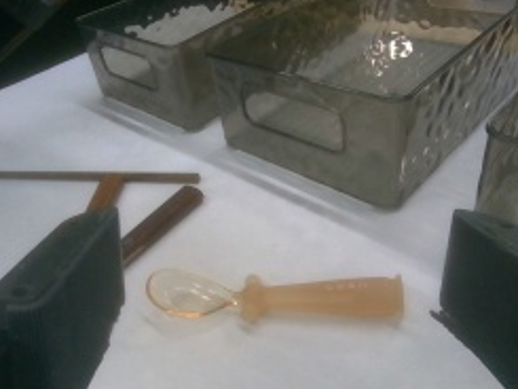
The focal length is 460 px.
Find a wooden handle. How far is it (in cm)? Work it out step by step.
Pixel: (366, 297)
Opposite edges: (241, 299), (402, 297)
Size in the image = √((402 - 241)² + (299 - 297)²) = 161 px
Actual size ≈ 7.9 cm
Depth = focal length · actual size / size in the image = 460 · 7.9 / 161 = 22.6 cm
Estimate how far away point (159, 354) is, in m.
0.230
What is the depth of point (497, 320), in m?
0.081
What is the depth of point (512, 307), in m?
0.077
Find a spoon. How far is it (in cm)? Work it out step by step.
Pixel: (187, 294)
Opposite edges: (148, 294), (402, 301)
Size in the image = √((402 - 148)² + (301 - 294)²) = 254 px
Actual size ≈ 13.6 cm
Depth = focal length · actual size / size in the image = 460 · 13.6 / 254 = 24.6 cm
